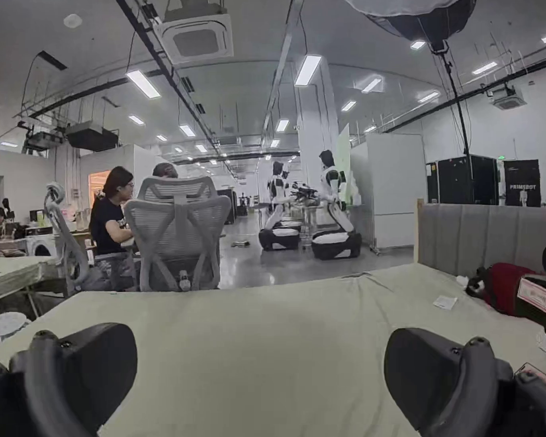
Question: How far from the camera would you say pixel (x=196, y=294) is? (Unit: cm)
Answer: 100.1

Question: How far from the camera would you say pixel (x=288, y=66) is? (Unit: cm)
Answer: 574.6

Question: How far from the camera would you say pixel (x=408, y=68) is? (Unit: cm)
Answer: 538.5

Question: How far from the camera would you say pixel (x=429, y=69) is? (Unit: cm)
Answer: 514.2

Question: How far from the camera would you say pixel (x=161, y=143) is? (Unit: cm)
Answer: 710.5

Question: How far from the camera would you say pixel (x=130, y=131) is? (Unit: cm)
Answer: 633.4

